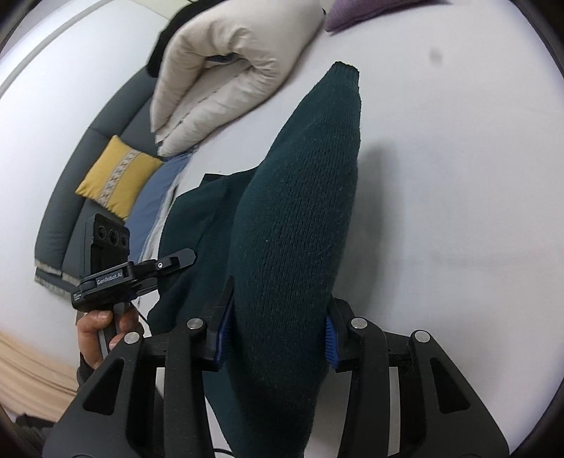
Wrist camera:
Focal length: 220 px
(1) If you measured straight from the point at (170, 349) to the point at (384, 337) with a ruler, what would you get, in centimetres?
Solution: 7.7 centimetres
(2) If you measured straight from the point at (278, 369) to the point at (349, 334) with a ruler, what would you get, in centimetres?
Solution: 4.0 centimetres
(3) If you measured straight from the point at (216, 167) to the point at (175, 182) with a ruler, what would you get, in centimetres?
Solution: 40.5 centimetres
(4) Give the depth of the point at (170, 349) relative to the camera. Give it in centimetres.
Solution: 6.0 centimetres
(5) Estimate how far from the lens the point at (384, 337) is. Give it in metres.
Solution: 0.066 metres
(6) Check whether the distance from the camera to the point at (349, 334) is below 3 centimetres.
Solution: No
